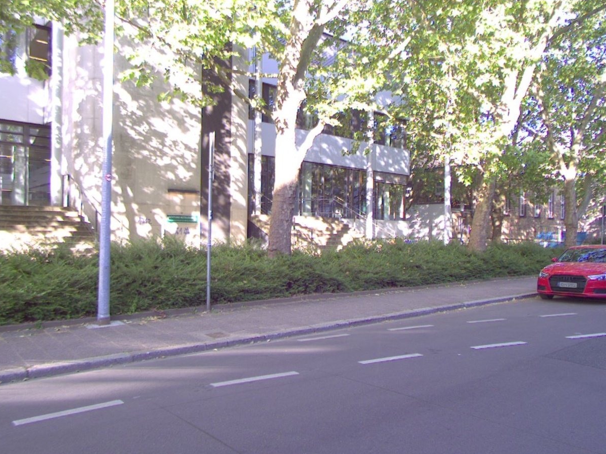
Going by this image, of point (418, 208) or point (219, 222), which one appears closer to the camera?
point (219, 222)

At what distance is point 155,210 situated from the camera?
1718cm

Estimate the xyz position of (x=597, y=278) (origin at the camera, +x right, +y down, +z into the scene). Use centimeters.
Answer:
(699, 120, 1229)

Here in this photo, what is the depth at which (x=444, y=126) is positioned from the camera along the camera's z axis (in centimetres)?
1691

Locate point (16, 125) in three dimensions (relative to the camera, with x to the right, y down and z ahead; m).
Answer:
(-11.36, -3.87, 19.36)

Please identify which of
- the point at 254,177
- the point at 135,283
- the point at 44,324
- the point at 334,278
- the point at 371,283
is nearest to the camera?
the point at 44,324

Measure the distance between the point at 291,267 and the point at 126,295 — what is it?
3.75m

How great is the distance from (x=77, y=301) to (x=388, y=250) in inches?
381

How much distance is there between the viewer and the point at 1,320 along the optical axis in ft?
23.1

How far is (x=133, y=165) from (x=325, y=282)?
8.59m

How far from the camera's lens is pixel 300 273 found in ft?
36.0

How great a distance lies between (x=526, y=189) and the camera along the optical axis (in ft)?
158

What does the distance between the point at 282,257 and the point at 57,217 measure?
8154mm

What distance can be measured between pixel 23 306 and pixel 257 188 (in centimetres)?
1446

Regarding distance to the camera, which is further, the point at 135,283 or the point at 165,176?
the point at 165,176

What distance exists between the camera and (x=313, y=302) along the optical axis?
34.7 ft

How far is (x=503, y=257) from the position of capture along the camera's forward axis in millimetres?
17289

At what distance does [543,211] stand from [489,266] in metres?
44.5

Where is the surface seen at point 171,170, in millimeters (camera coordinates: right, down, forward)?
(-4677, -1931, 17586)

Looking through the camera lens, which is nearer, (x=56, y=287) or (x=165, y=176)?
(x=56, y=287)

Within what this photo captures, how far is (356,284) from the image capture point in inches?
492

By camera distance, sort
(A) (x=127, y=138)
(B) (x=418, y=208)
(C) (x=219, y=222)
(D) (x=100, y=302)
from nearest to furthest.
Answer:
(D) (x=100, y=302) → (A) (x=127, y=138) → (C) (x=219, y=222) → (B) (x=418, y=208)

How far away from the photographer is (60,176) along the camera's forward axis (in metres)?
15.9
